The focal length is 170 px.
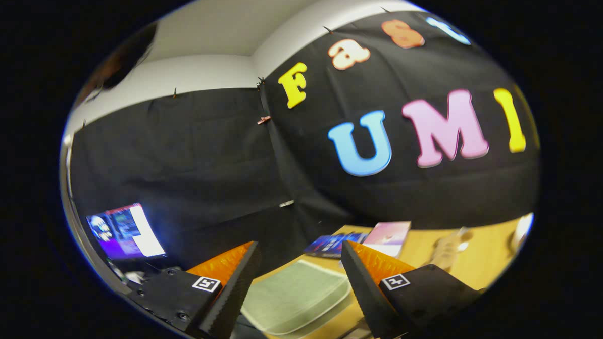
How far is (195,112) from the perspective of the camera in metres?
0.984

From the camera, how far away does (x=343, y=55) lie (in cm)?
71.9

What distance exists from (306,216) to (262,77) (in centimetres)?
166.8

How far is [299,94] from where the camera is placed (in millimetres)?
1057

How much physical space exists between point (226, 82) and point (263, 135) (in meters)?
0.856

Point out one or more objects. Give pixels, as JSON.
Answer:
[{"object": "storage box", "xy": [298, 296]}, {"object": "wooden table", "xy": [480, 256]}, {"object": "shoe", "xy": [447, 251]}]

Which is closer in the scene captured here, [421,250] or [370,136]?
[421,250]

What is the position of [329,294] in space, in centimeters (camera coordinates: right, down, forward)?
(6.2, 32.2, 26.7)

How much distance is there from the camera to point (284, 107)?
1.197m

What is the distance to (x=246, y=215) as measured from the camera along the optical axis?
99.2cm

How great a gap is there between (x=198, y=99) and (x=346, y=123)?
1135 millimetres

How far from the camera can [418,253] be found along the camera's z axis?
43.6cm

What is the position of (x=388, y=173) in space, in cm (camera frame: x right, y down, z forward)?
(43.3, 1.6, 74.6)

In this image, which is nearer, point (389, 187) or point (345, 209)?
point (389, 187)

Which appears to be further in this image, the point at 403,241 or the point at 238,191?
the point at 238,191

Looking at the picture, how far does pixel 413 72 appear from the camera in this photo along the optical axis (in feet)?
1.619

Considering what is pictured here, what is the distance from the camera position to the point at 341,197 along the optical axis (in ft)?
3.304

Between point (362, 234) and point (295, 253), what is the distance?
0.643 m
